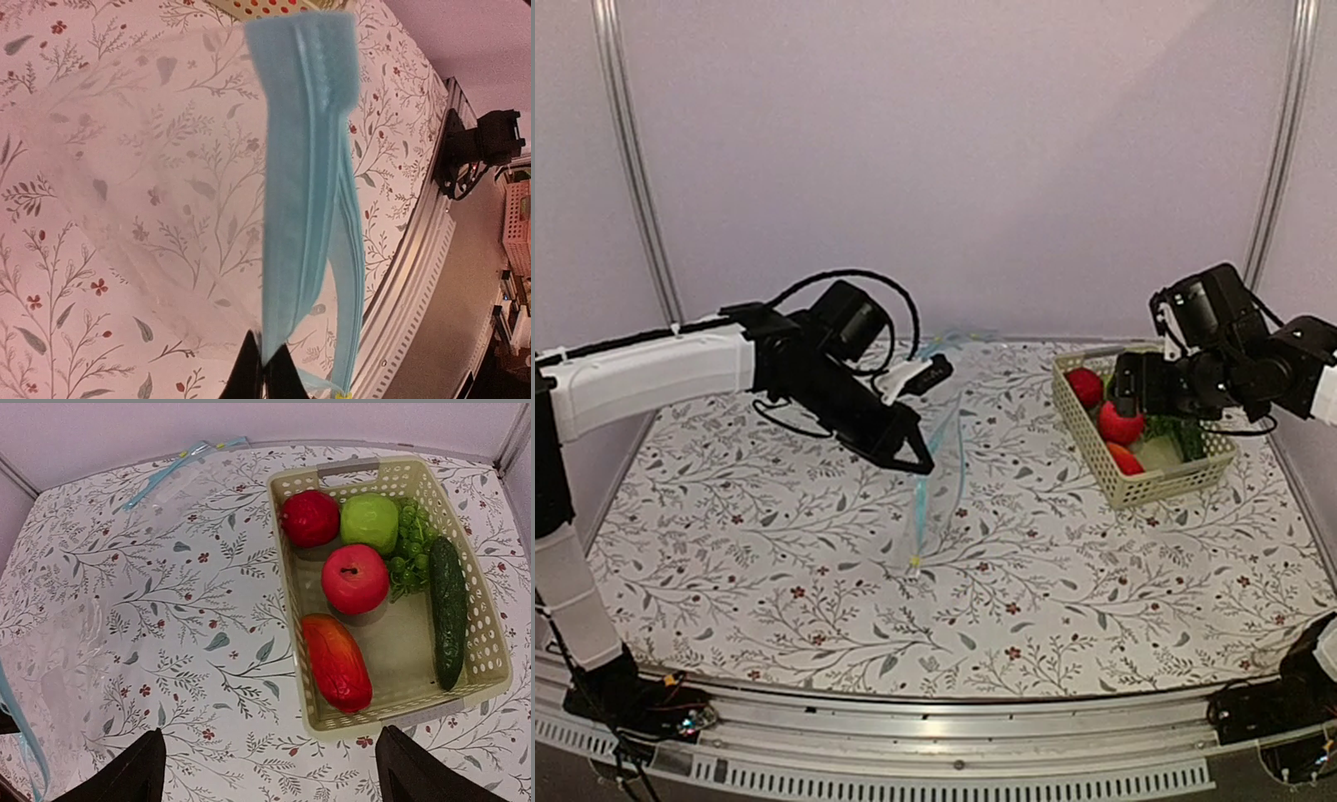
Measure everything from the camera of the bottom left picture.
> Is the gripper pointing at the basket seen at (x=286, y=569) tightly enough, meaning within 1 cm?
no
> Is the gripper pointing at the darker red fruit seen at (x=310, y=519) tightly enough, meaning within 3.6 cm?
no
> Is the gripper pointing at the round red fruit seen at (x=354, y=578) tightly enough, meaning within 4.1 cm?
no
> Approach-axis distance from fingertips to the cucumber seen at (x=448, y=611), please.
15.9 cm
> Across and up/down, how far is the green apple seen at (x=370, y=521) from where the TCP is pointing?
right: 11.3 cm, then up: 4.3 cm
> From the camera, how far is the basket seen at (x=286, y=569)?
28.3 cm
